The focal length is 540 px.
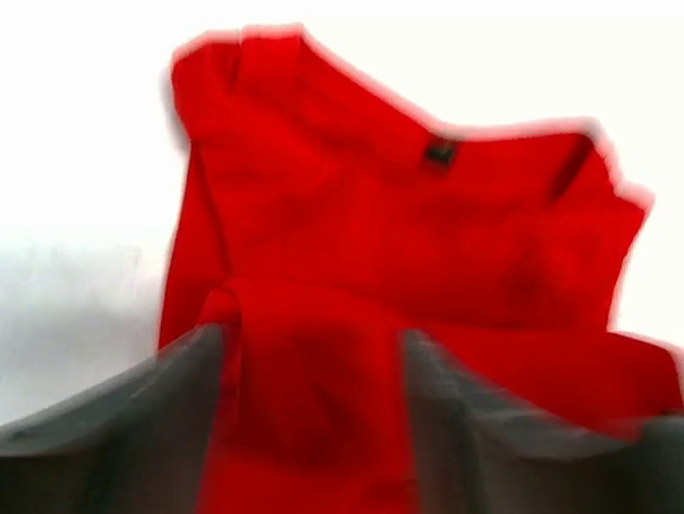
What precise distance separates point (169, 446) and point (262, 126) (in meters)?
0.135

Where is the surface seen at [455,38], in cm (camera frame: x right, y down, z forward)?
(5.4, -10.3, 25.9)

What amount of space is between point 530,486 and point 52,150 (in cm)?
20.1

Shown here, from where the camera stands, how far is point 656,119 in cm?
30.5

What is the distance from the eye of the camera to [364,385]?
204 millimetres

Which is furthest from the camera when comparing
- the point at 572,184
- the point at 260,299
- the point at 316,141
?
the point at 572,184

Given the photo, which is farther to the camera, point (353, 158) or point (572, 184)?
point (572, 184)

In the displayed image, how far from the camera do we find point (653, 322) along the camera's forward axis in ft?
1.004

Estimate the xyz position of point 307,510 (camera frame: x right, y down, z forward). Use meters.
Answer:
(-0.014, 0.100, 0.205)

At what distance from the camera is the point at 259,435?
0.198 m

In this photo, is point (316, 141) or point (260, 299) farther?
point (316, 141)

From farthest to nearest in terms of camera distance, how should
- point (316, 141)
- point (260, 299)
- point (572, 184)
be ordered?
point (572, 184) > point (316, 141) > point (260, 299)

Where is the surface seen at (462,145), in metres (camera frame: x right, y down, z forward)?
(0.056, -0.052, 0.252)

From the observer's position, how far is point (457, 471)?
9.6cm

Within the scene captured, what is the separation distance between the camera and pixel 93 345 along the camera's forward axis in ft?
0.666

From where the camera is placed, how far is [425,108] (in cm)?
25.3

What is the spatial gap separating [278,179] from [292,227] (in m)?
0.021

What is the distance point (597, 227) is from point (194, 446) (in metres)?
0.211

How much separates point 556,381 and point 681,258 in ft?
0.469

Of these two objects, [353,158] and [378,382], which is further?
[353,158]

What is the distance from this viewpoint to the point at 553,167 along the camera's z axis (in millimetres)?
266

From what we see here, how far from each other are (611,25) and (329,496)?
0.278 m

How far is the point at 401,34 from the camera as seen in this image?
24.9 centimetres
